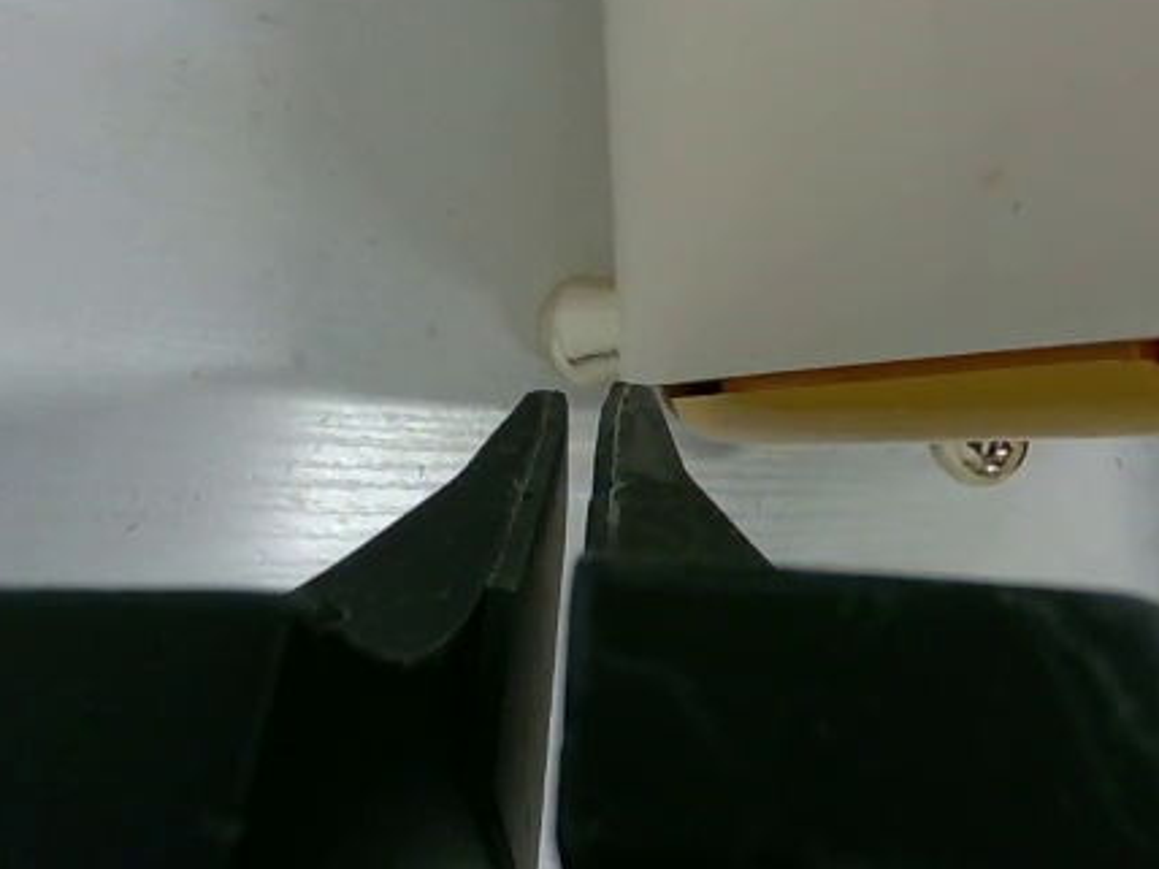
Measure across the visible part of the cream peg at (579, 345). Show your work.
Real size ≈ 2.5 cm
Edges: (579, 277), (579, 385)
Apparent size = 385 − 277 = 108 px
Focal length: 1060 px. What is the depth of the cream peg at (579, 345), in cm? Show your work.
Depth = focal length × real size ÷ apparent size = 1060 × 2.5 ÷ 108 = 24.5 cm
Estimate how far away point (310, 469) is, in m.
0.225
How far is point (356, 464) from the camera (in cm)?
23.0
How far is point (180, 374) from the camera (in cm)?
21.5
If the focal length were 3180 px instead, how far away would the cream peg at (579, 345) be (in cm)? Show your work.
Depth = focal length × real size ÷ apparent size = 3180 × 2.5 ÷ 108 = 73.6 cm
